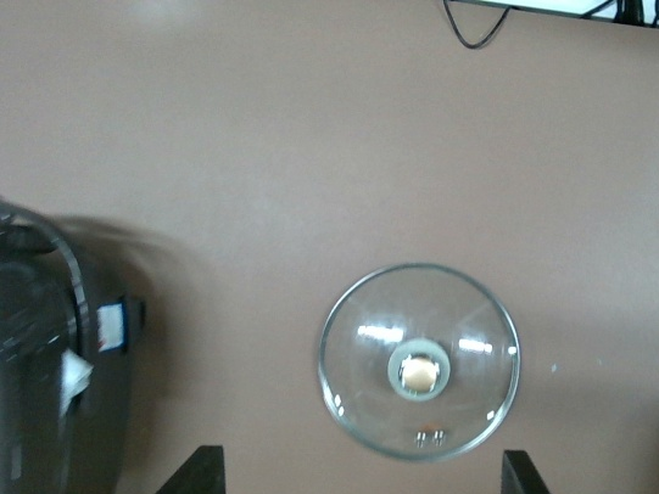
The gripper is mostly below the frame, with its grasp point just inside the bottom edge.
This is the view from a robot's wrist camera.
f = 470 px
Check whether the end effector's approach axis comes within 0.024 metres of the lid at [420, 346]. Answer: No.
how far in front of the tool tip is the lid at [420, 346], along the approach
Tell me briefly. Answer: 0.370 metres in the pointing direction.
